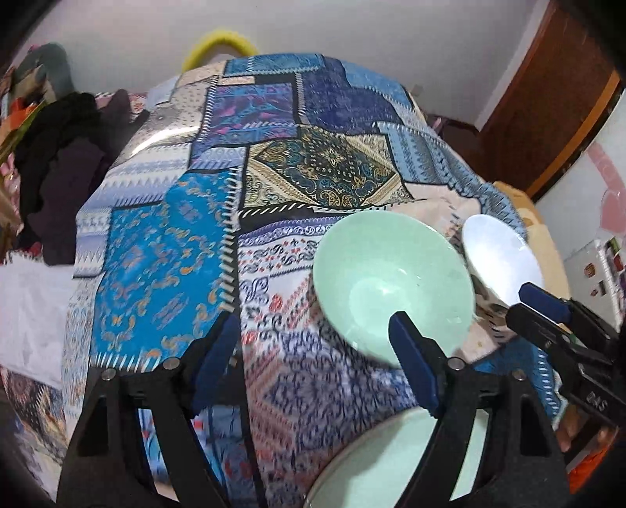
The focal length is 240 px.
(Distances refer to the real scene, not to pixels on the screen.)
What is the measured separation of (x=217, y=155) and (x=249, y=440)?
34.6cm

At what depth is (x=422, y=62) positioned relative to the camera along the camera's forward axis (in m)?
1.102

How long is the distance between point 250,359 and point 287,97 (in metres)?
0.495

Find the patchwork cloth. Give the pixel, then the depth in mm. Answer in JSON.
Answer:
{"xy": [274, 156], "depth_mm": 303}

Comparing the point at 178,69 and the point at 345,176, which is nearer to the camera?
the point at 345,176

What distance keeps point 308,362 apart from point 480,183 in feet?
1.370

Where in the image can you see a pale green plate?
(391, 461)

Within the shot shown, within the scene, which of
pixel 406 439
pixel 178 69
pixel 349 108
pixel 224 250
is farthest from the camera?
pixel 178 69

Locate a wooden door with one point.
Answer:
[548,98]

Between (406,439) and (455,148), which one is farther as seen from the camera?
(455,148)

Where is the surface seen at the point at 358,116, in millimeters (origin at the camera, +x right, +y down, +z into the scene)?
(85, -260, 402)

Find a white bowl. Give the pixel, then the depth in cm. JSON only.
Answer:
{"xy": [501, 262], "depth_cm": 26.0}

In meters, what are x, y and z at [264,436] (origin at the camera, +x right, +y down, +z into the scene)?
(-0.039, 0.148, 0.149)

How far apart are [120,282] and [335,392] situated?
247mm

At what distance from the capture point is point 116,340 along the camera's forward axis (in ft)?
0.551

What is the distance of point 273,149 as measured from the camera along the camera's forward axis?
0.310 metres

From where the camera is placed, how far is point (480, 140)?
5.440ft

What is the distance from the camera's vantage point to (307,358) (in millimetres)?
188

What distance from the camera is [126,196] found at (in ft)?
1.001

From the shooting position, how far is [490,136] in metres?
1.527

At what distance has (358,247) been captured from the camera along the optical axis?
21.9cm

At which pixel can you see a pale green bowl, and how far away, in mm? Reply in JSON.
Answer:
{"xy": [391, 281], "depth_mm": 232}
